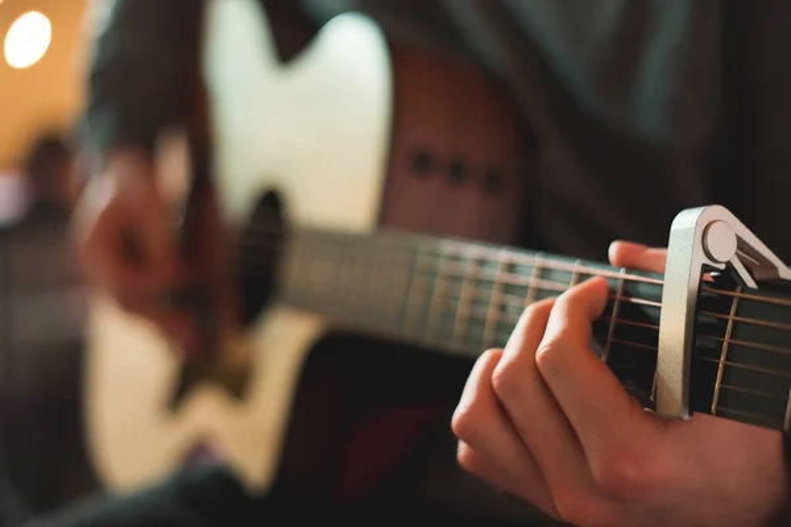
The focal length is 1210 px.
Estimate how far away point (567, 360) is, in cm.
42.3
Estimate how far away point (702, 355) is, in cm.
41.1
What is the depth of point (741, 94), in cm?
53.5
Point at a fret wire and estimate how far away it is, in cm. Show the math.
Location: (724, 353)
Opposite edges: (712, 414), (738, 286)
Apparent span = √((738 - 712)² + (414 - 286)²) = 131 px
Physical span ≈ 4.4 cm
Depth = focal length · physical span / apparent span = 1210 · 4.4 / 131 = 40.6 cm
